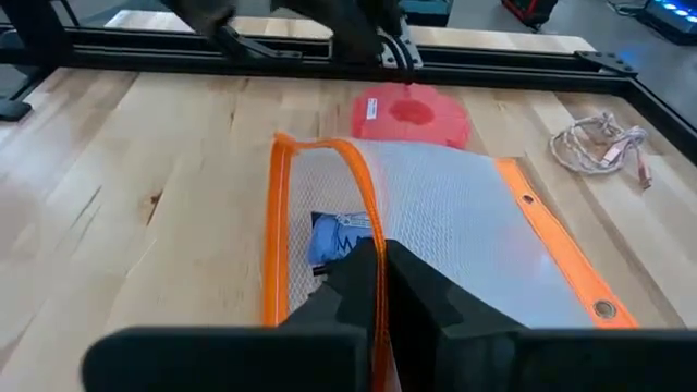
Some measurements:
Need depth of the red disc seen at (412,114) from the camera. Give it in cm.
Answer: Approx. 36.5 centimetres.
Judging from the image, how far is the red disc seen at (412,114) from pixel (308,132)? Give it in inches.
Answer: Approx. 4.3 inches.
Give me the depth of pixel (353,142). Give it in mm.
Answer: Approx. 343 millimetres.
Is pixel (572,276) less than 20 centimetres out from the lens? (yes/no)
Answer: No.
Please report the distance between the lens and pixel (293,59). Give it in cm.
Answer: Approx. 42.5 centimetres.
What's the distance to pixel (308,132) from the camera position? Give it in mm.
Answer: Approx. 367 millimetres.
